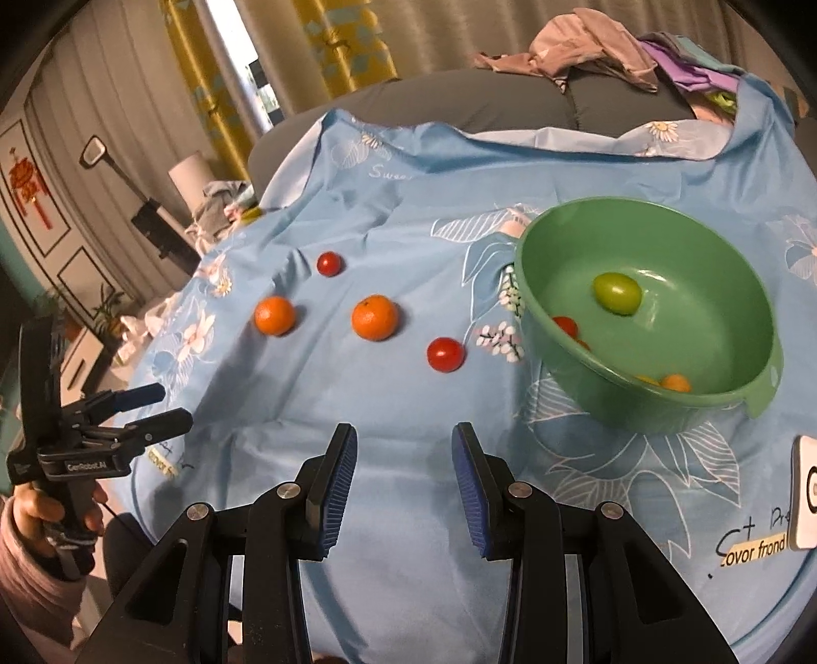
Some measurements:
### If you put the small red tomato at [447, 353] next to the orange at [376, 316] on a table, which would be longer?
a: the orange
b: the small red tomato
a: the orange

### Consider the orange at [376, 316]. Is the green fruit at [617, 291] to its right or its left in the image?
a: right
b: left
a: right

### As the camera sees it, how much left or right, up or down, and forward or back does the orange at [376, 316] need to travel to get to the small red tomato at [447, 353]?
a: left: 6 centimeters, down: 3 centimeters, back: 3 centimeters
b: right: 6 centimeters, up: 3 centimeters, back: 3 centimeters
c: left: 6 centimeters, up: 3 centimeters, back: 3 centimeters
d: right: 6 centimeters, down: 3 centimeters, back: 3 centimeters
d: right: 6 centimeters, down: 3 centimeters, back: 3 centimeters

